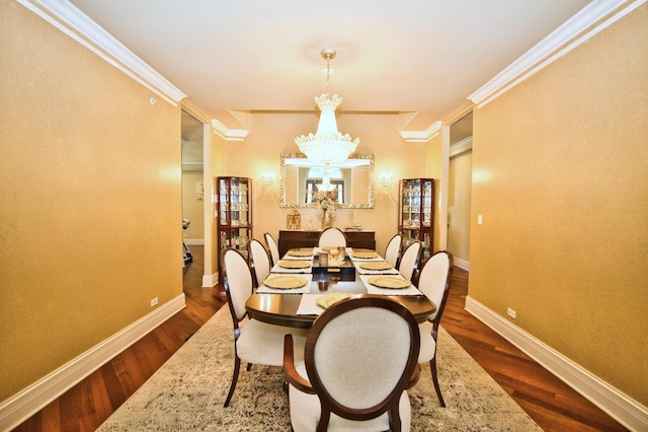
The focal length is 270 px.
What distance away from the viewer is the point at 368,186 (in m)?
4.93

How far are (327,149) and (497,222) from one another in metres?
1.96

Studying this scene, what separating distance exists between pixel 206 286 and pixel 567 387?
167 inches

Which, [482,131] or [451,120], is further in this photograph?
[451,120]

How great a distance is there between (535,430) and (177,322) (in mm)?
3178

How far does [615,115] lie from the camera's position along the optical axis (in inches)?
68.6

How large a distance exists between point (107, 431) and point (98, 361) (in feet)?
2.76

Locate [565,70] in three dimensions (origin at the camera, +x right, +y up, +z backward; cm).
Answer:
(185, 111, -210)

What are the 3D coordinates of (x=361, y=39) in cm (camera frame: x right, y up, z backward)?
(31, 142, -221)

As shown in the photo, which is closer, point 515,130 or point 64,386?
point 64,386

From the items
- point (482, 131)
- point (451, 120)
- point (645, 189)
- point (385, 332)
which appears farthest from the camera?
point (451, 120)

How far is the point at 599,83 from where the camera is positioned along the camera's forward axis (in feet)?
6.03

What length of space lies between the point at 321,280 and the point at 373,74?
2.12 metres

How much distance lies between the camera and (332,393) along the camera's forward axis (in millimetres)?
1051

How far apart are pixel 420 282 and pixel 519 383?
992mm

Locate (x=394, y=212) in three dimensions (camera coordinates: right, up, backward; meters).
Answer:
(1.27, 0.06, -4.95)

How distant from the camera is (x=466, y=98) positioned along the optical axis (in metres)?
3.36

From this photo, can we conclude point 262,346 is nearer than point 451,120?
Yes

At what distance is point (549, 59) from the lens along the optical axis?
7.34 feet

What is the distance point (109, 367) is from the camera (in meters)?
2.17

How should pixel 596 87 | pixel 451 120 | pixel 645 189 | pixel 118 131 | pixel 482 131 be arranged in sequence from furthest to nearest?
pixel 451 120 > pixel 482 131 > pixel 118 131 > pixel 596 87 > pixel 645 189

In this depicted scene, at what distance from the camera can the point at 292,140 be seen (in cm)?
494

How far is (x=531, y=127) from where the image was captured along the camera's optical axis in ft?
7.97
